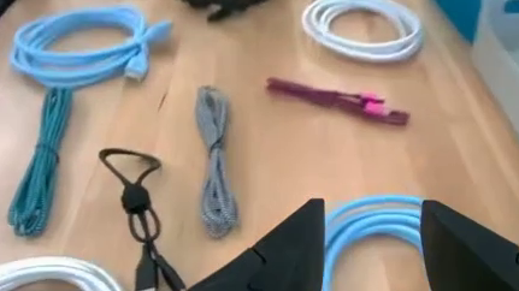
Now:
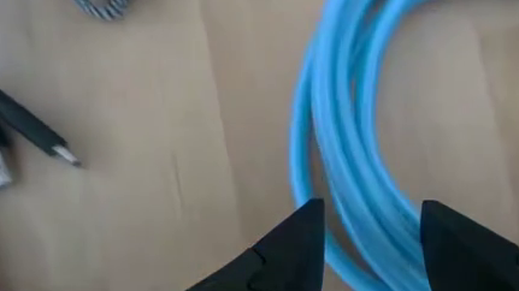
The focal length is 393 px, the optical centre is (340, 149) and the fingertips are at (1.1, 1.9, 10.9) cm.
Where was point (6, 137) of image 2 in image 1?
[159, 284]
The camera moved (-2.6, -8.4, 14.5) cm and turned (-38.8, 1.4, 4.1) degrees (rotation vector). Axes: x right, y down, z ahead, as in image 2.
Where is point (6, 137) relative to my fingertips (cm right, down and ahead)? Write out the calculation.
Match in image 1: (159, 284)
Lens distortion: small
With the camera's turn undone = (159, 284) rotated by (38.8, -1.4, -4.1) degrees = (148, 21)
Disparity in x = 148 - 6 = 142 px
Pixels from centre = 148 - 340 = -192 px
Depth = (focal length * move right - pixels from centre * move ahead) / disparity = (393 * (-2.6) - (-192) * 14.5) / 142 = (-1021.8 - (-2784)) / 142 = 1762.2 / 142 = 12.4 cm
Right of the camera ≈ -10.7 cm
Down from the camera ≈ -0.4 cm
From the fingertips = (right, down, depth) - fingertips = (-10.7, -0.4, 12.4) - (1.1, 1.9, 10.9) = (-11.8, -2.3, 1.5) cm
Would closing now pinch that exact spot? no
